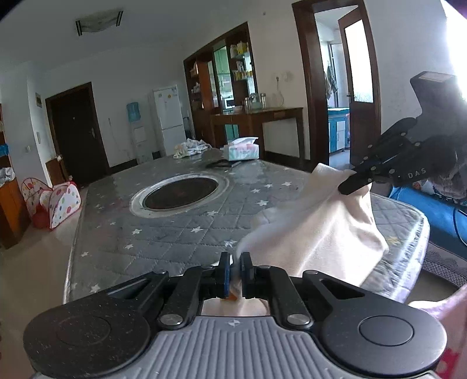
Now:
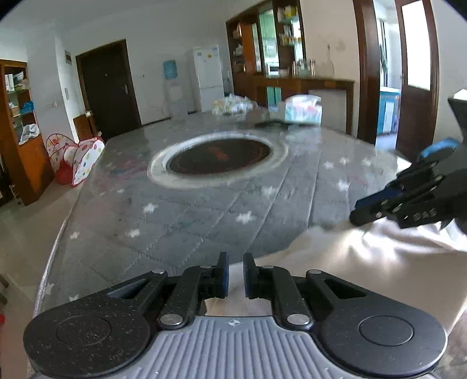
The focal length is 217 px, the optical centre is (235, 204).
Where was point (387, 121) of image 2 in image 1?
[340, 139]
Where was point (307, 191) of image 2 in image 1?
[236, 210]
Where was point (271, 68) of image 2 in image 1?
[228, 102]
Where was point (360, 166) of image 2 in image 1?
[279, 188]
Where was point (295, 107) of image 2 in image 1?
[236, 148]
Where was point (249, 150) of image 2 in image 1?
[201, 187]
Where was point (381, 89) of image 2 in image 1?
[331, 110]
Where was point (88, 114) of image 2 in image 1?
[58, 158]
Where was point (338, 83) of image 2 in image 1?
[287, 113]
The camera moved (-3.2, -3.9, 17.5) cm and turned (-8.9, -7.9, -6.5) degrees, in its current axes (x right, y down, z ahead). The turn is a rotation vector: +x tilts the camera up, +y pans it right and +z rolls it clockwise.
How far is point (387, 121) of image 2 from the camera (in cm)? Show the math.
Match in image 1: (340, 139)
Lens distortion: too large to triangulate
Estimated depth ≈ 230.6 cm
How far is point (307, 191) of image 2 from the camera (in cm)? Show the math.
Match in image 1: (236, 210)
Lens distortion: small
Corrected for the turn = (236, 210) rotated by (8.9, 7.9, 6.5) degrees = (267, 178)
Disparity in x = 267 − 307 = -40 px
Pixels from centre = 267 − 235 = 32 px
Depth = (focal length × move right − pixels from centre × move ahead) / disparity = (217 × (-3.2) − 32 × 17.5) / (-40) = (-694.4 − 560) / (-40) = -1254.4 / (-40) = 31.4 cm
